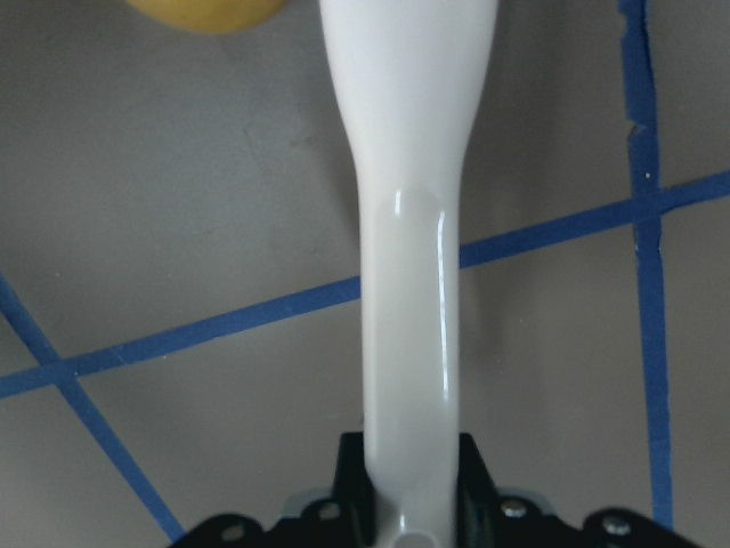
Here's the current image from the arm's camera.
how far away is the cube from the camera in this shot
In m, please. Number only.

Cube not visible.

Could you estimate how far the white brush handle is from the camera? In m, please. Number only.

0.125

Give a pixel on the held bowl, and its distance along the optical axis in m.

Not in frame.

